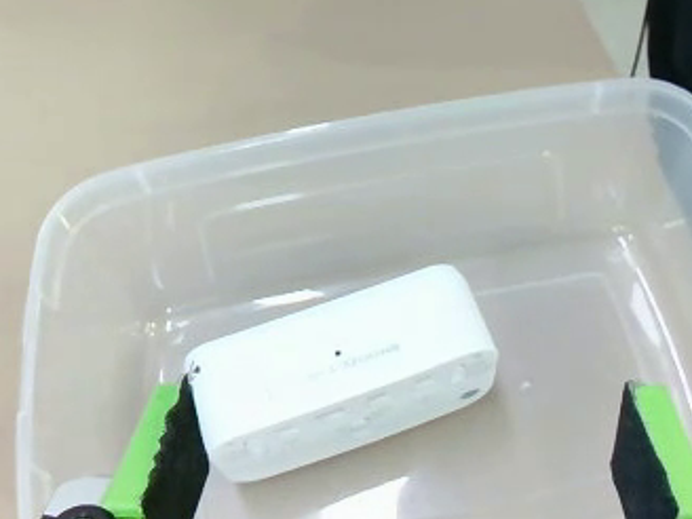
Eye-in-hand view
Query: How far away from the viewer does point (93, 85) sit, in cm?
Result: Maybe 55 cm.
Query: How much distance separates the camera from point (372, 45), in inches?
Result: I'd estimate 21 in.
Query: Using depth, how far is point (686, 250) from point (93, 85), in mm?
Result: Somewhere around 428 mm.
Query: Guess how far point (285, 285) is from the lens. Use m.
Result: 0.43 m from the camera.
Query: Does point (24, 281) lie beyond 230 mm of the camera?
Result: yes
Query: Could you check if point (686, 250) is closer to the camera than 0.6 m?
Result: yes
